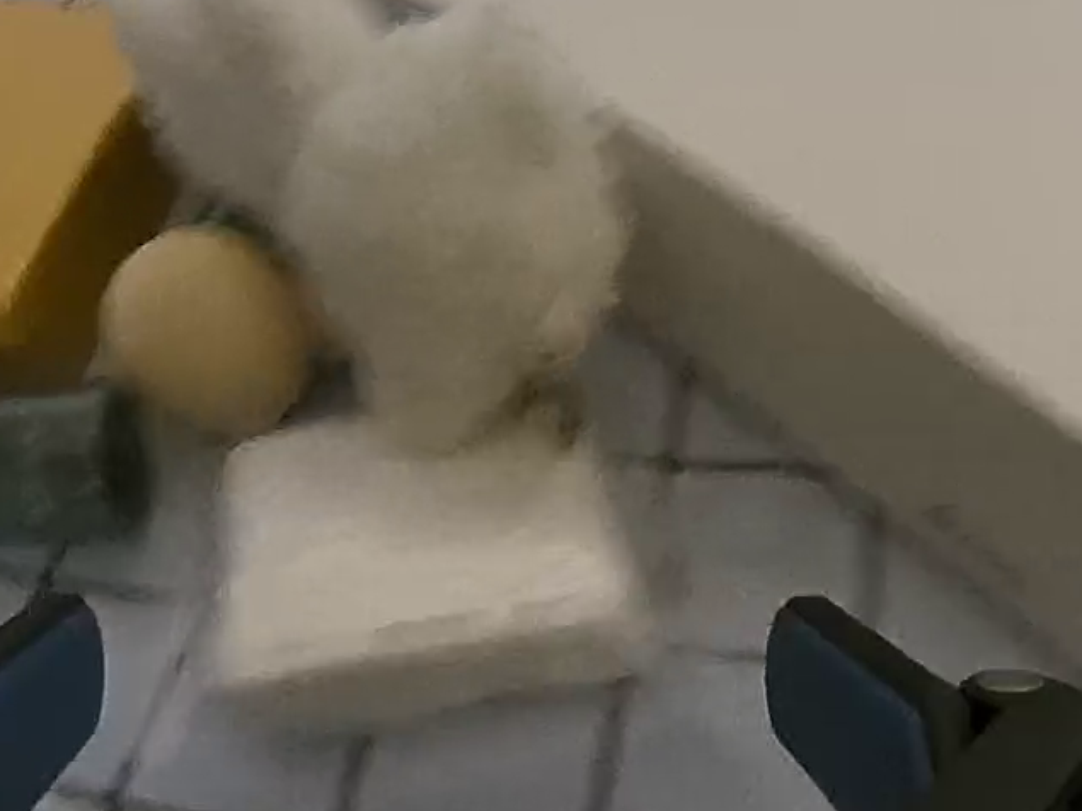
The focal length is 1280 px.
If the folded white tissue pack and the white box at (973, 201) were both measured, the longer would be the white box.
In this shot, the vertical image direction of the white box at (973, 201) with respect to the beige ball is up.
The side of the image the beige ball must move toward to reach the white box at (973, 201) is the right.
The white plush toy at (431, 184) is offset from the white box at (973, 201), in the camera's directions, by 0.075 meters to the left, 0.001 meters up and 0.007 meters back.
Since the folded white tissue pack won't move, the white box at (973, 201) must go to the left in the image to meet it.
Vertical direction in the photo, the beige ball to the folded white tissue pack: down.
